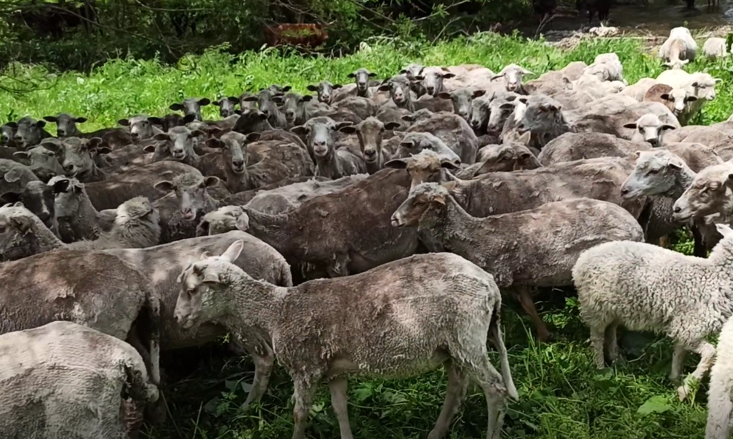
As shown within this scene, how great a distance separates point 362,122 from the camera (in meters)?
8.28

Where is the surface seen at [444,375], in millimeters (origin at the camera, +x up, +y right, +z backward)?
(-1068, 530, -5051)

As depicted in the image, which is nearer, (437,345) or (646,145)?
(437,345)

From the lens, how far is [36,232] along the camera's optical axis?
17.7 ft

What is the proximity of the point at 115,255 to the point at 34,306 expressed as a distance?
0.59 metres

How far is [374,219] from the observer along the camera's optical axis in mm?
6129

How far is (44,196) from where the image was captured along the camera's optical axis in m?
6.43

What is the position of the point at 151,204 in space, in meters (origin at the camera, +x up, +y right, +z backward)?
(0.13, -1.90, -6.50)

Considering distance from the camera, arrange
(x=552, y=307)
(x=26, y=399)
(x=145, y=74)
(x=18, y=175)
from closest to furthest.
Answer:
(x=26, y=399)
(x=552, y=307)
(x=18, y=175)
(x=145, y=74)

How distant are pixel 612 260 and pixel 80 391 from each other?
3238 millimetres

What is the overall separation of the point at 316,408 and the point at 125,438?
1.34m

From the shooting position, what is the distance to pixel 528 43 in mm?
18406

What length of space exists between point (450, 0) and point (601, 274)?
22.3 metres

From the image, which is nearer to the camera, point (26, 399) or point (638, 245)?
point (26, 399)

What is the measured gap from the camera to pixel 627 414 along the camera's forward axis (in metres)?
4.46

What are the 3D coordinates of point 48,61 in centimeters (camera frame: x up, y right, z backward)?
(454, -914, -2123)

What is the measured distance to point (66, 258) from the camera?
4684mm

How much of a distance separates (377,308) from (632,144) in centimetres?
443

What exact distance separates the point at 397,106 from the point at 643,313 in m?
7.16

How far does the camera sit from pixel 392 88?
38.4 ft

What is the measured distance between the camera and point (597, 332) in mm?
4969

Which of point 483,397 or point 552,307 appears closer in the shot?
point 483,397

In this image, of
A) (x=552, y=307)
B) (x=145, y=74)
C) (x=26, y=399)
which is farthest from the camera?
(x=145, y=74)
